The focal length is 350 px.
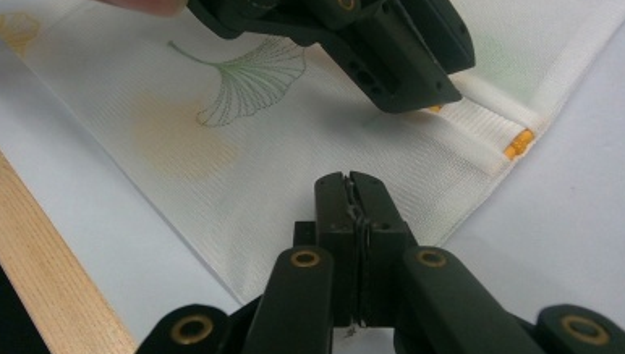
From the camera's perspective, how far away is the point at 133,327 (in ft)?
0.364

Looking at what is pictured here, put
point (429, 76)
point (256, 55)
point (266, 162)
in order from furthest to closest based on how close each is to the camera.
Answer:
point (256, 55)
point (266, 162)
point (429, 76)

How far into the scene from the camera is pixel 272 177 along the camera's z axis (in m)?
0.122

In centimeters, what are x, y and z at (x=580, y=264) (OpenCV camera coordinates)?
(7.5, 2.4, 9.6)

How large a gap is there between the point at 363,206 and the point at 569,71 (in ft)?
0.329

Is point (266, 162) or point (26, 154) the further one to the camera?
point (26, 154)

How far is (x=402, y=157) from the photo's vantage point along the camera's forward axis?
0.383ft

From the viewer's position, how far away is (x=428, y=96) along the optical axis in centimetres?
10.4

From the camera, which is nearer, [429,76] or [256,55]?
[429,76]

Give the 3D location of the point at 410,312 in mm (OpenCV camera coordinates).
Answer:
(18, 24, 62)

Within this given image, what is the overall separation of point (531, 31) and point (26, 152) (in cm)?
20.9

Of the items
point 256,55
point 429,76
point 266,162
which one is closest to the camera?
point 429,76

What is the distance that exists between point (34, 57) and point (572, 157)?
0.228 m

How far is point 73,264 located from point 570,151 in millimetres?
173

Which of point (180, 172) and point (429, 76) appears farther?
point (180, 172)

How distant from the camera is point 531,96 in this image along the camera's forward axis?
0.119 metres

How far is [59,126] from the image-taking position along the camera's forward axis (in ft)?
0.495

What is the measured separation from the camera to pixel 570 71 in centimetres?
12.1

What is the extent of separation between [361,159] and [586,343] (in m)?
0.081

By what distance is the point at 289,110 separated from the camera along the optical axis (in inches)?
5.20

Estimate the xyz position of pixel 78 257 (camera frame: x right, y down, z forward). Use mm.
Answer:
(-84, 29, 126)

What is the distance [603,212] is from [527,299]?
0.118 ft

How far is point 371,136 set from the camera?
0.122 meters
